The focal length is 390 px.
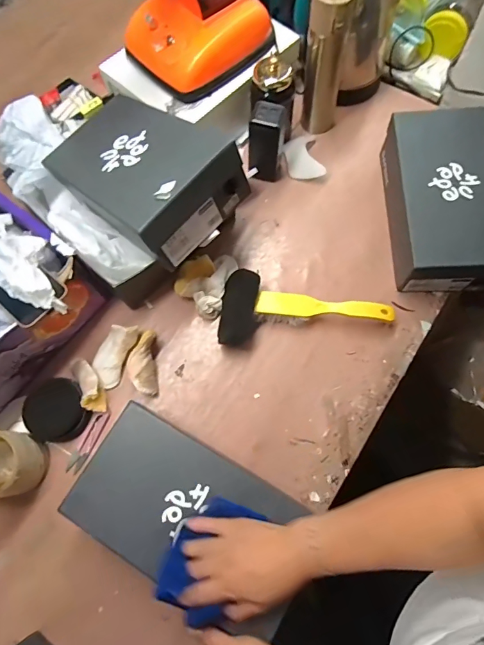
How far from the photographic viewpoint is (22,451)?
55.0cm

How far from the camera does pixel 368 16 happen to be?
0.683m

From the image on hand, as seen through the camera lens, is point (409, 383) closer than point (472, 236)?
No

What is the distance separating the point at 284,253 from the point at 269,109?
0.232m

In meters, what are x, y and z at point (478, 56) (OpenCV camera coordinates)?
(0.413, -0.464, 0.676)

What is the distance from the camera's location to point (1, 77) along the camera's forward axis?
936mm

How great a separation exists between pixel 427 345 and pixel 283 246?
23.23 inches

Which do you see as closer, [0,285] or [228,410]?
[0,285]

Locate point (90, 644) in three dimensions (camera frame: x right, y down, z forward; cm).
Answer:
(-20.1, 42.8, 52.3)

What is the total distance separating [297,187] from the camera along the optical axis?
735mm

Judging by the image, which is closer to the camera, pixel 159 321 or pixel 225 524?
pixel 225 524

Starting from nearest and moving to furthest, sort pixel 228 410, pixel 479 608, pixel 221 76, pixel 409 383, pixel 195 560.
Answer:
pixel 479 608 → pixel 195 560 → pixel 228 410 → pixel 221 76 → pixel 409 383

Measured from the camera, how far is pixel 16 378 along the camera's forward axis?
0.614 metres

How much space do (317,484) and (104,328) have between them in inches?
16.58

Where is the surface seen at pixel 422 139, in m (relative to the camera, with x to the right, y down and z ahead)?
(0.297, -0.299, 0.637)

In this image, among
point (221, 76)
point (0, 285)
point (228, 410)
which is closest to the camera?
point (0, 285)

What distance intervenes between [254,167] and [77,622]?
75.0 centimetres

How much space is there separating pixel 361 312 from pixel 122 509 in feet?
1.444

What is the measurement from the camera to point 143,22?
2.141 ft

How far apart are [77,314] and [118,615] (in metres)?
0.435

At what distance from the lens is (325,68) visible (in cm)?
66.3

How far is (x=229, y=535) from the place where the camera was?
17.64 inches

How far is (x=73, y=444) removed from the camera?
615mm
